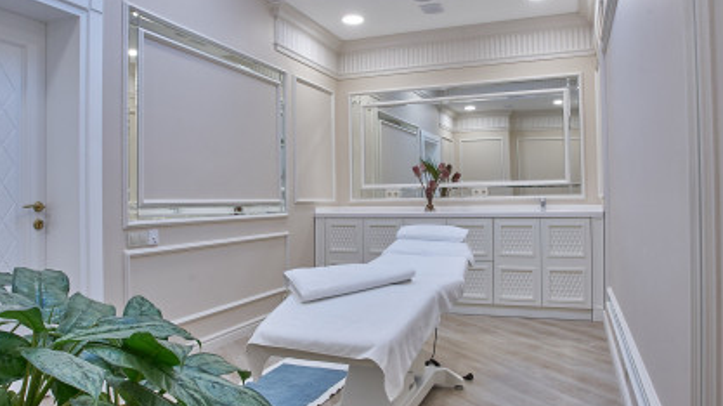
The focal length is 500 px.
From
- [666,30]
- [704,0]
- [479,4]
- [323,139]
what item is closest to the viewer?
[704,0]

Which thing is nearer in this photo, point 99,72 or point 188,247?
point 99,72

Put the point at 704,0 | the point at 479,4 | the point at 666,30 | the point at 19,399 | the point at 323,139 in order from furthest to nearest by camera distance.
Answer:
the point at 323,139, the point at 479,4, the point at 666,30, the point at 704,0, the point at 19,399

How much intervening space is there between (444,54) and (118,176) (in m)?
3.27

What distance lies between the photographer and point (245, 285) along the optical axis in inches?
148

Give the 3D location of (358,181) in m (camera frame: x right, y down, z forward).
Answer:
(-0.03, -0.23, 5.20)

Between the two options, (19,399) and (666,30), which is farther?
(666,30)

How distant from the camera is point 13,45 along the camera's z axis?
246 centimetres

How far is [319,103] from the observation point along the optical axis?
4955 millimetres

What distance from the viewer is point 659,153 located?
1.35 meters

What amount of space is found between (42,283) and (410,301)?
1.62 m

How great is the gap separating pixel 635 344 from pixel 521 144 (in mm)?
2918

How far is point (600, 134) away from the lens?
13.8ft

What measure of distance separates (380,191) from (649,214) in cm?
361

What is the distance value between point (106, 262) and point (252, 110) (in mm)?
1671

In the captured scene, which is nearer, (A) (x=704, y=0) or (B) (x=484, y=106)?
(A) (x=704, y=0)

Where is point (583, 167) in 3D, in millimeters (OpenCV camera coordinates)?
(1996, -320, 4402)

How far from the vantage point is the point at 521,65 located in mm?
4615

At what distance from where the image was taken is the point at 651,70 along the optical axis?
4.65 feet

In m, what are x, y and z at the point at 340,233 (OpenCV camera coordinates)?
(-0.19, 0.28, 4.75)

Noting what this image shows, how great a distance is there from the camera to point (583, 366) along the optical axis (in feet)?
9.61

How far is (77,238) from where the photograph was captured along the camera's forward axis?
2.53m

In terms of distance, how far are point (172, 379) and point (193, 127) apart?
296 centimetres
